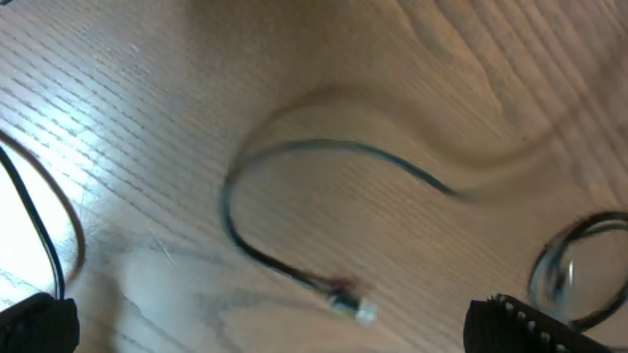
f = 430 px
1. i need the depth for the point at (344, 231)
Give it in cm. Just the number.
29.7
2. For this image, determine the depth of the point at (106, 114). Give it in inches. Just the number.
8.7
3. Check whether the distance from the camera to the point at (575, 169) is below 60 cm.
yes
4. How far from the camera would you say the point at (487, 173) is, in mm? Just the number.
315
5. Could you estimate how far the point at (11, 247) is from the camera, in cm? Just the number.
23.2
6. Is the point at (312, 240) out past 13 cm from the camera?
yes
